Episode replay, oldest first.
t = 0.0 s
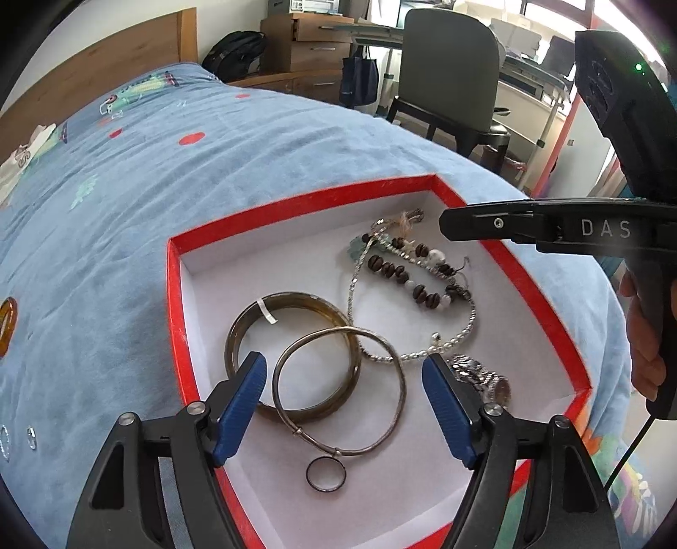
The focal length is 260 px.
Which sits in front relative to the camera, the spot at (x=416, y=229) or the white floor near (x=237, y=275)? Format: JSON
{"answer": "white floor near (x=237, y=275)"}
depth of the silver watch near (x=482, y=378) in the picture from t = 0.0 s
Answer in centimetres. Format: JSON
{"answer_cm": 13.1}
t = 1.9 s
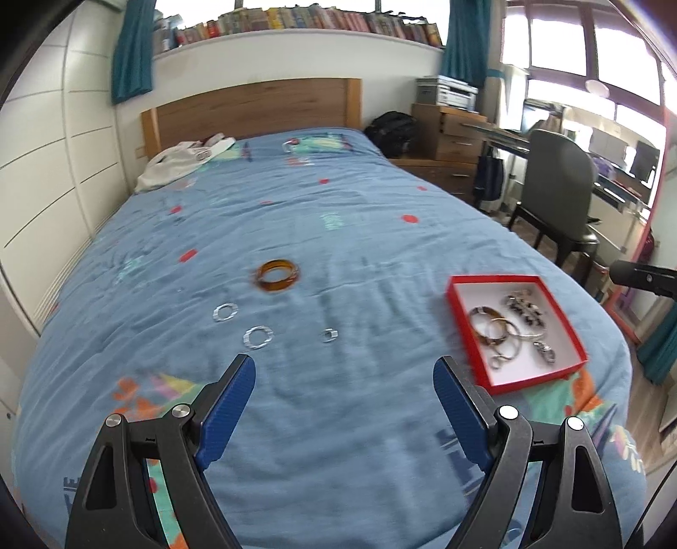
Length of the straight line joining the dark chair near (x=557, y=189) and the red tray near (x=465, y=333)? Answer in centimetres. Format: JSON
{"answer_cm": 104.2}
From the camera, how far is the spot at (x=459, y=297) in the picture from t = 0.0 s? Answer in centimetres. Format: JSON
{"answer_cm": 17.0}
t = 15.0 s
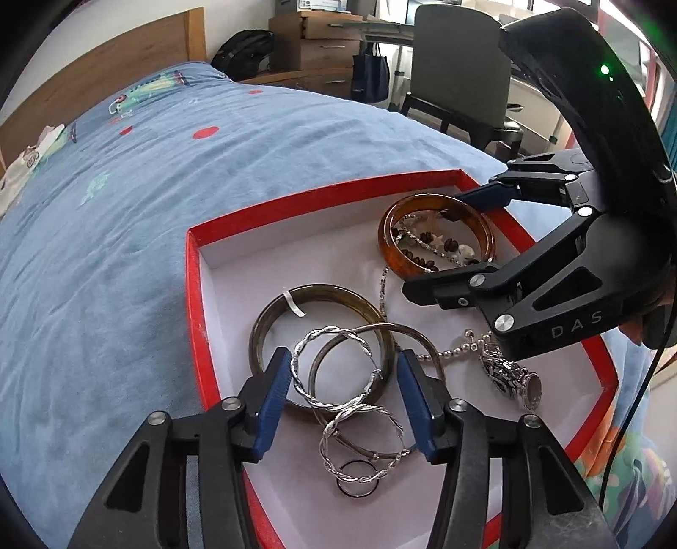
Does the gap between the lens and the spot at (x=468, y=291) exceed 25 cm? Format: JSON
{"answer": false}
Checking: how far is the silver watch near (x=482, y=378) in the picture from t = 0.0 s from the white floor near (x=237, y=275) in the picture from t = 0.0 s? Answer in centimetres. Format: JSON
{"answer_cm": 16.7}
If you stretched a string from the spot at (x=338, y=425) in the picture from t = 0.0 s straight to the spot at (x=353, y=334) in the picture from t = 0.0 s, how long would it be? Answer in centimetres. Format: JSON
{"answer_cm": 5.1}
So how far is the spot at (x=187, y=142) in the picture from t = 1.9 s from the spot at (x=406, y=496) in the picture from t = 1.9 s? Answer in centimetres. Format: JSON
{"answer_cm": 181.2}
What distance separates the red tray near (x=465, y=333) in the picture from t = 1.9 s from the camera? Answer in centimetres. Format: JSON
{"answer_cm": 34.4}
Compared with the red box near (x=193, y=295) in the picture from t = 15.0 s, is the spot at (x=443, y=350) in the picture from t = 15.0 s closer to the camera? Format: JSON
{"answer": false}
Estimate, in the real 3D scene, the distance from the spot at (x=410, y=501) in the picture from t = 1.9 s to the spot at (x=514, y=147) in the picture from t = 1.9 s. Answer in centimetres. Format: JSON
{"answer_cm": 170.9}
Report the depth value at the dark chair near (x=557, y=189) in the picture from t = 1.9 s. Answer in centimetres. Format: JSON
{"answer_cm": 80.8}
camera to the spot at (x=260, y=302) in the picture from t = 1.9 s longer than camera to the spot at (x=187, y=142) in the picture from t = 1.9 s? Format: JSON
{"answer": false}
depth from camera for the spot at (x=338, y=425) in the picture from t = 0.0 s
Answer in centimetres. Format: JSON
{"answer_cm": 12.2}
